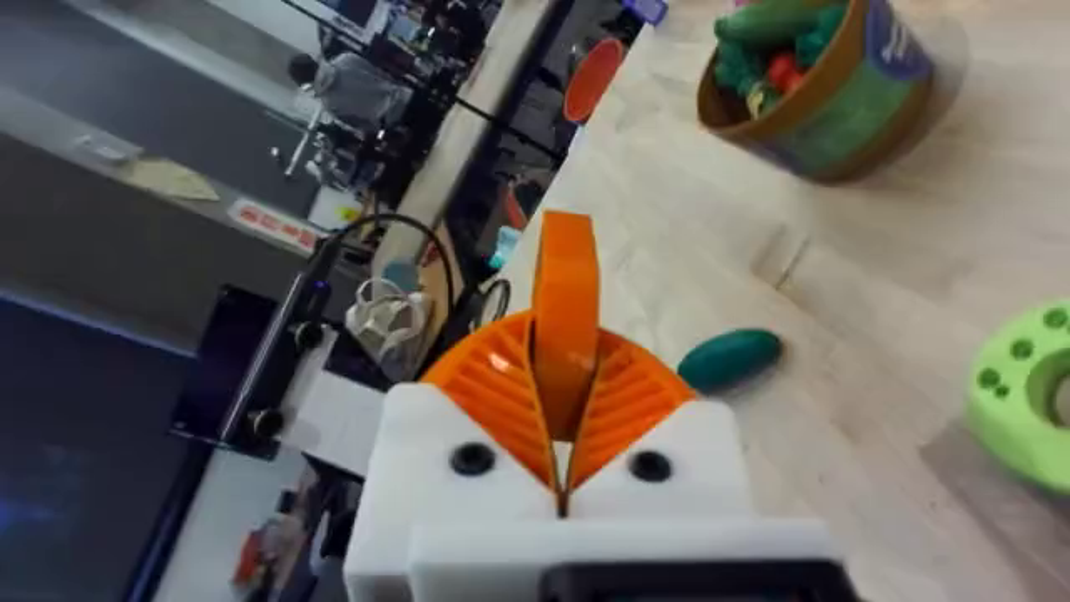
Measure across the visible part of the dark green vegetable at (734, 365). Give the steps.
Physical size ≈ 3.9 cm
Edge pixels: (719, 335), (743, 383)
Apparent size = √((743 − 719)² + (383 − 335)²) = 54 px
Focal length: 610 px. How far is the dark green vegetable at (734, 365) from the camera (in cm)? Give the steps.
Depth = focal length × physical size / apparent size = 610 × 3.9 / 54 = 44.1 cm
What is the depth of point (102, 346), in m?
2.870
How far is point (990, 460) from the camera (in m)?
0.291
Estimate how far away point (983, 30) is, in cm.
40.1
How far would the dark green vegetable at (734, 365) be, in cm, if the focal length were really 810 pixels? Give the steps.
Depth = focal length × physical size / apparent size = 810 × 3.9 / 54 = 58.5 cm
